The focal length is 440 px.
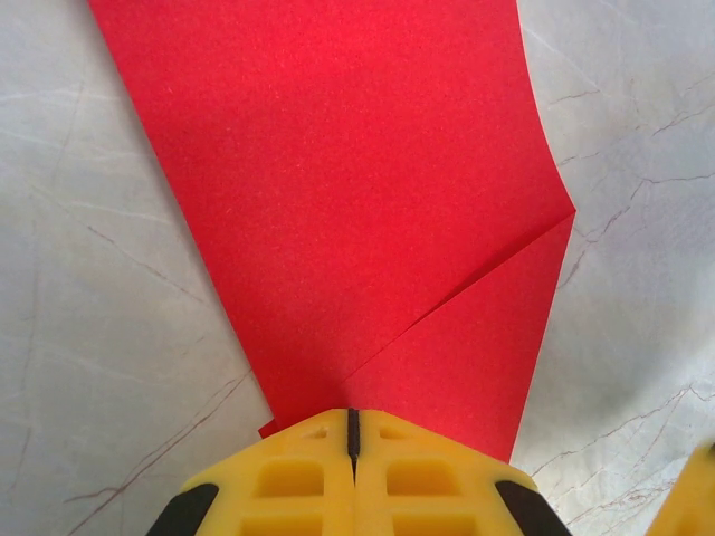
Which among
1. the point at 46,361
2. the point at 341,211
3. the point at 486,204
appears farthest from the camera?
the point at 486,204

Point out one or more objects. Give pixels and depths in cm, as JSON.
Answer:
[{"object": "paper", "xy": [358, 190], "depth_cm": 9.3}]

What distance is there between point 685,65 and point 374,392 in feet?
0.532

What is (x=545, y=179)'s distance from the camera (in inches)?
4.82

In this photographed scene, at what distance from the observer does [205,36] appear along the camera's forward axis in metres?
0.076

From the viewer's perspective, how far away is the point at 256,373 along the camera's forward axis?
84 millimetres

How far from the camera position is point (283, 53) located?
0.273 feet

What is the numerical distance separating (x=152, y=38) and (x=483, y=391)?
0.350ft

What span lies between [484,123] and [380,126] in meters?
0.031

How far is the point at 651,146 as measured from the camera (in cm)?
14.8

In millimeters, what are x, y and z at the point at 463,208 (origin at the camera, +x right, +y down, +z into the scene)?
(27, -15, 108)

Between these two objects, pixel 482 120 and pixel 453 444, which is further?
pixel 482 120

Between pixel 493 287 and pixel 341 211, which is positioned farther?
pixel 493 287

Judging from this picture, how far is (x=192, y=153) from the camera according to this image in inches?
3.01

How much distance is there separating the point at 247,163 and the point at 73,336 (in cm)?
4.1

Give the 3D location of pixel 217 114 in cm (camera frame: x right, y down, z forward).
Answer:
(-2.4, -2.8, 7.8)

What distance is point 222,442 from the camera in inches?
3.25

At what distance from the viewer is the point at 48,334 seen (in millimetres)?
68
